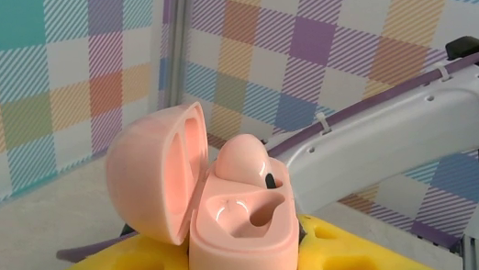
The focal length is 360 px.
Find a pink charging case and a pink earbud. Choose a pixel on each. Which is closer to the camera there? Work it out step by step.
Pink charging case: at (248, 248), depth ≈ 5.8 cm
Pink earbud: at (243, 159), depth ≈ 8.3 cm
Comparison: 5.8 < 8.3
Closer: pink charging case
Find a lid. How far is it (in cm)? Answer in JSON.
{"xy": [158, 157], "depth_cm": 6.1}
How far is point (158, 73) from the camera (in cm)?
91.6
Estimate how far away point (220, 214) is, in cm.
7.1
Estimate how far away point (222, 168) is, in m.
0.084
